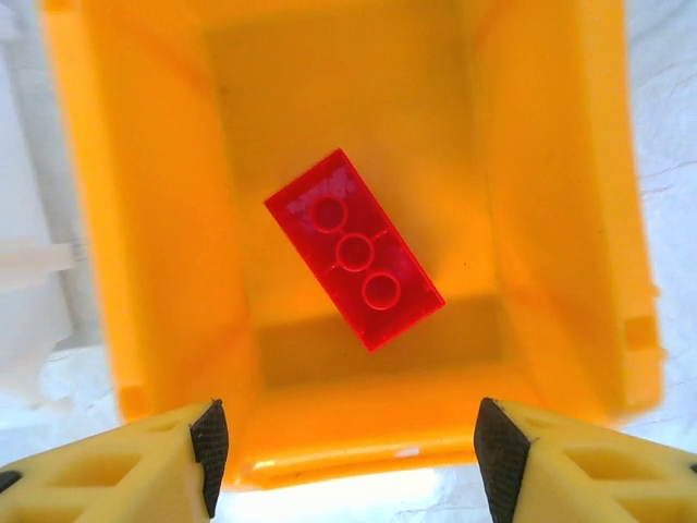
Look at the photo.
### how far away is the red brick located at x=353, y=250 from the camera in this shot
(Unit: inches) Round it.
5 in.

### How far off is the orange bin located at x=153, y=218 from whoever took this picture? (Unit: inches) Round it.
4 in.

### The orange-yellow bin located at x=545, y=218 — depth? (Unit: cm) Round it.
11 cm.

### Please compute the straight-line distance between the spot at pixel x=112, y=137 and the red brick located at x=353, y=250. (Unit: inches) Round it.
3 in.

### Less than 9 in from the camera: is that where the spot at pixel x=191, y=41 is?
Yes.

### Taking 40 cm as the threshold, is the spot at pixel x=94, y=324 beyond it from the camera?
No.

